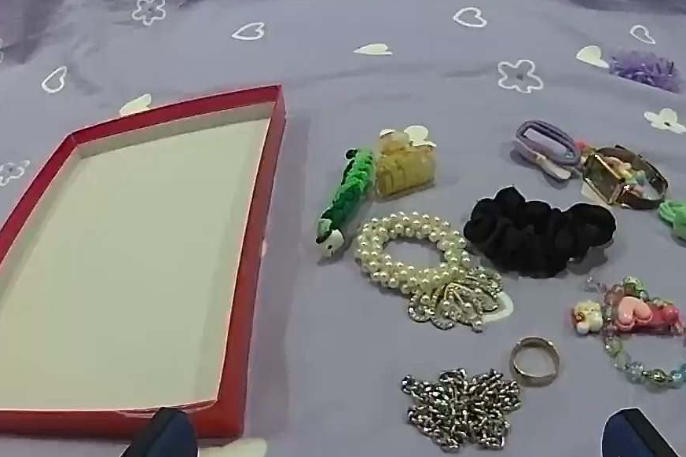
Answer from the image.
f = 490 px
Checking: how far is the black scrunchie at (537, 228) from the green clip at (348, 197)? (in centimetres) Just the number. 11.1
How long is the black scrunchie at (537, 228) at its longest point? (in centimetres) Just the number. 7.7
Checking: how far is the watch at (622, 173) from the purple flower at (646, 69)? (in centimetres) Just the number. 19.7
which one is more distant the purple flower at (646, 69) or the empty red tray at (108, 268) purple flower
